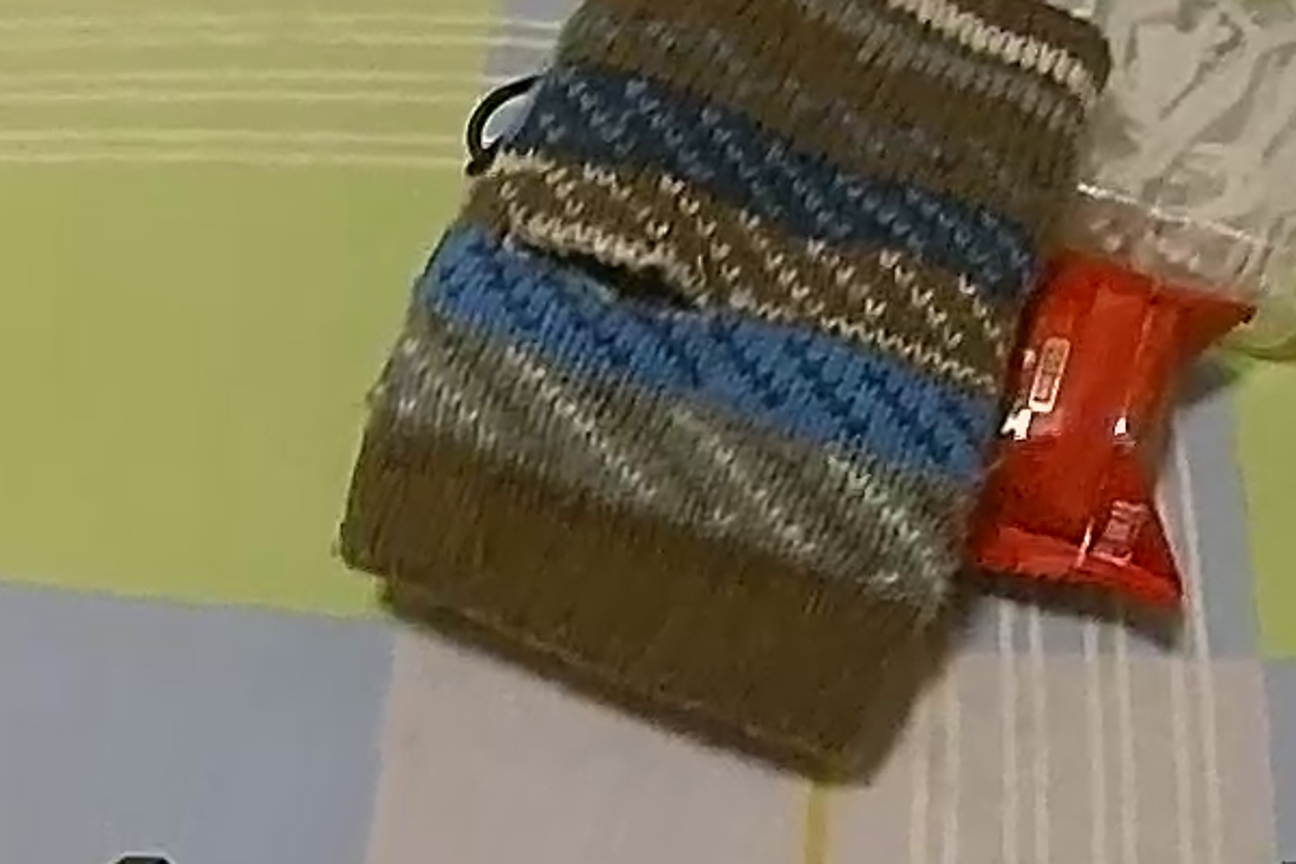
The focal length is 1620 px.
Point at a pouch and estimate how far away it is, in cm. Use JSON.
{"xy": [727, 294], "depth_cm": 24.6}
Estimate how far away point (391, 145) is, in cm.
31.7
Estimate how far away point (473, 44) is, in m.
0.331
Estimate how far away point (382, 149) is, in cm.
31.7
